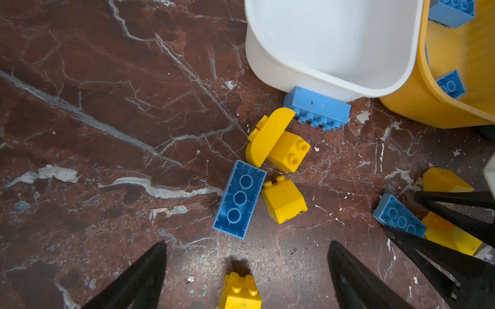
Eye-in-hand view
Determine whether the gripper lies to the right or left of the white tub @ 336,47 in image coordinates.
Left
fingertips to the left of the blue brick @ 392,215? Return a boolean.
True
For the white tub @ 336,47 to end up at the blue lego @ 245,183, does it shift right or left?
Left
I need the yellow container @ 449,56 lined up with the gripper without moving the gripper. Should I move it left or right, as it appears in the image?
Left
Taking the blue lego @ 245,183 as the starting point, is the yellow container @ 449,56 up or down in the frame?
Up
